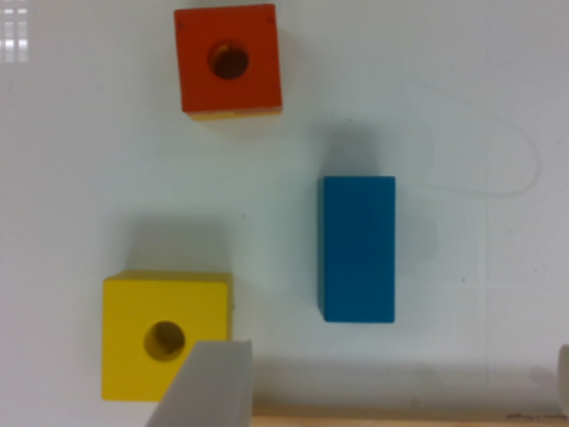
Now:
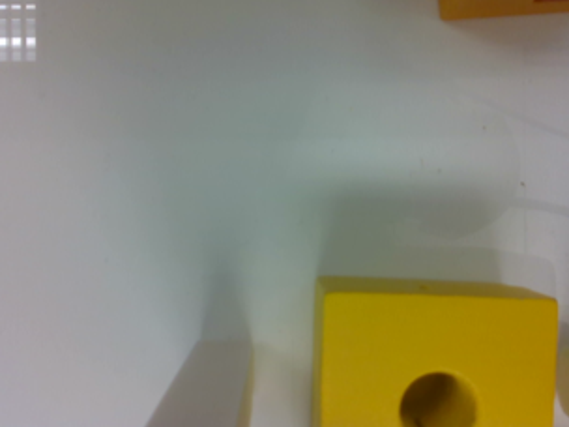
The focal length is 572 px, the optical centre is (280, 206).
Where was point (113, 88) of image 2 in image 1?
[3, 161]
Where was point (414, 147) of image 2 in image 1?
[180, 194]
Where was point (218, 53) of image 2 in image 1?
[64, 140]
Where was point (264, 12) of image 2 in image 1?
[91, 116]
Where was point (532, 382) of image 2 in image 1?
[213, 326]
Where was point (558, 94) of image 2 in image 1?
[263, 164]
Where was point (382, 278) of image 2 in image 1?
[162, 270]
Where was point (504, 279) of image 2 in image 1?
[233, 271]
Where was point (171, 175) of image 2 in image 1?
[37, 211]
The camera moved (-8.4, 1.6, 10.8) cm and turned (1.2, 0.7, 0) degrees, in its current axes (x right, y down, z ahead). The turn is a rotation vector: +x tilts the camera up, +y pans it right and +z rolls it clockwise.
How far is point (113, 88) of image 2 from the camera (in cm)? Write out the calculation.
In image 1: (3, 161)
Lens distortion: small
With the camera's turn undone = (3, 161) rotated by (-1.2, -0.7, 0) degrees = (-5, 173)
Disparity in x = -5 - 113 = -118 px
Pixels from centre = -5 - 280 = -285 px
Depth = (focal length × move right - pixels from centre × move ahead) / disparity = (572 × (-8.4) - (-285) × 10.8) / (-118) = (-4804.8 - (-3078)) / (-118) = -1726.8 / (-118) = 14.6 cm
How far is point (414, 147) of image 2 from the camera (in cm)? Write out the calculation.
In image 1: (180, 194)
Lens distortion: small
With the camera's turn undone = (180, 194) rotated by (-1.2, -0.7, 0) degrees = (173, 206)
Disparity in x = 173 - 414 = -241 px
Pixels from centre = 173 - 280 = -107 px
Depth = (focal length × move right - pixels from centre × move ahead) / disparity = (572 × (-8.4) - (-107) × 10.8) / (-241) = (-4804.8 - (-1155.6)) / (-241) = -3649.2 / (-241) = 15.1 cm
